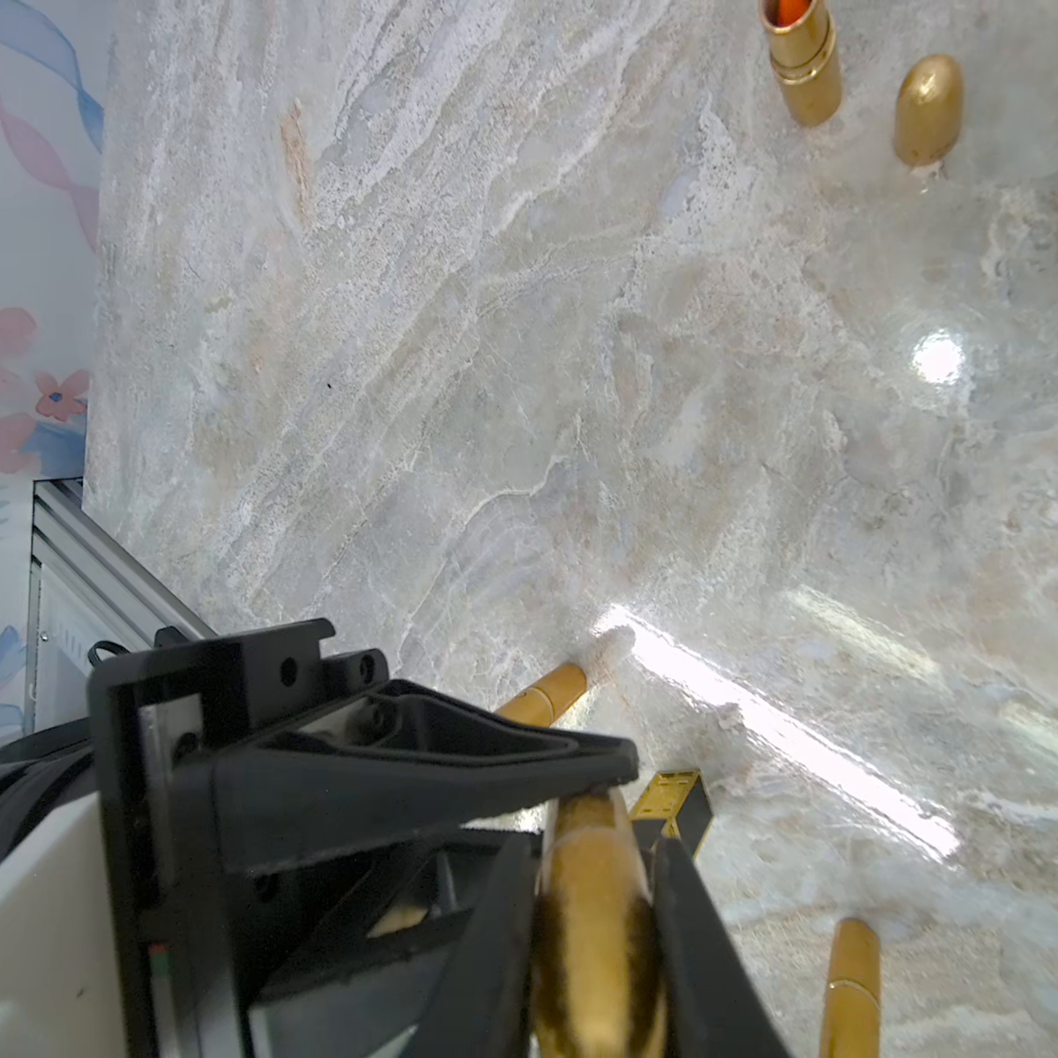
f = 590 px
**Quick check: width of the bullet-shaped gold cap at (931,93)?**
0.8 in

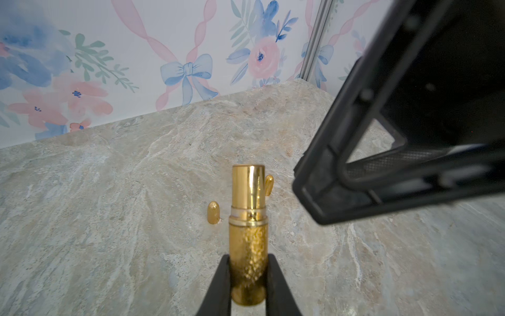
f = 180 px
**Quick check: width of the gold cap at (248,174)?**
0.6 in

